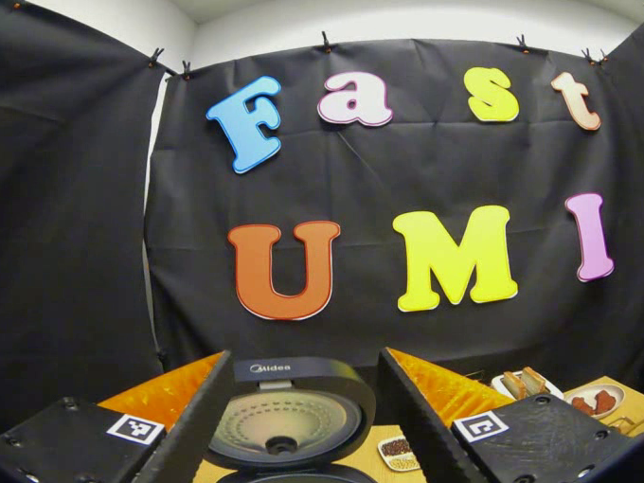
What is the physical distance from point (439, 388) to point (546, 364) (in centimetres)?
81.7

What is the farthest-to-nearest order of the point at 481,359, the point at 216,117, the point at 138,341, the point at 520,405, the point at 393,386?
the point at 216,117 → the point at 138,341 → the point at 481,359 → the point at 393,386 → the point at 520,405

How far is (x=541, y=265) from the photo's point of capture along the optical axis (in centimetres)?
64.8

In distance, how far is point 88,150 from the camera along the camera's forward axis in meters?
0.632

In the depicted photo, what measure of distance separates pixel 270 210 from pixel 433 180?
1.468 ft

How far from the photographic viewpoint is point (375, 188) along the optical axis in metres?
0.772

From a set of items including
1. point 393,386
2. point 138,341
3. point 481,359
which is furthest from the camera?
point 138,341

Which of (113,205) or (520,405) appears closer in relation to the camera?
(520,405)

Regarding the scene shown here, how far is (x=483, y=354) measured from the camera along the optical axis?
2.154 ft

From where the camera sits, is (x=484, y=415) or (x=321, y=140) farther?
(x=321, y=140)

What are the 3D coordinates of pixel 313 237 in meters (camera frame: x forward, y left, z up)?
(0.779, 0.021, 0.012)

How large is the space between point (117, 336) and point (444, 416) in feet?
2.968

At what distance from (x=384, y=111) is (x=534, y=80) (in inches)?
22.10

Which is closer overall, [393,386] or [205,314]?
[393,386]

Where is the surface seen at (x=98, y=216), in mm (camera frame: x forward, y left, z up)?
(674, 624, 68)

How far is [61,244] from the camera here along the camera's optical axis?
0.567 m

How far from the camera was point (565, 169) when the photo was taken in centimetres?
63.7

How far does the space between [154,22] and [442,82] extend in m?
1.445

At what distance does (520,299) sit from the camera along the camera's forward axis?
0.655 meters

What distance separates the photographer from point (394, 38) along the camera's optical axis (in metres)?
0.818

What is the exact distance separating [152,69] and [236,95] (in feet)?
1.216

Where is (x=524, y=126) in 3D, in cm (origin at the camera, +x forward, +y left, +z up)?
(68.6, -60.3, 37.1)

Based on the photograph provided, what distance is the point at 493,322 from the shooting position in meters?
0.667
